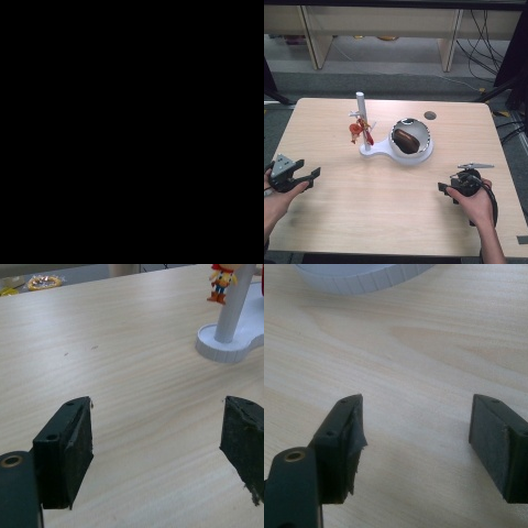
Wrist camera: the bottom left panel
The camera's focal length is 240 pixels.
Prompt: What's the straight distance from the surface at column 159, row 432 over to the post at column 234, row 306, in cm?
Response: 15.0 cm

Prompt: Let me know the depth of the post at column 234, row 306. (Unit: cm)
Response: 23.5 cm

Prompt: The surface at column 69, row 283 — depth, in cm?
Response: 214.9 cm

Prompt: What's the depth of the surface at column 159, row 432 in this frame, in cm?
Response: 19.2 cm

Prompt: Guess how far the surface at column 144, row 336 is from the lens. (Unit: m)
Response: 0.293 m

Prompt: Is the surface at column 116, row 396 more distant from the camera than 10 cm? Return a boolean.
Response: true

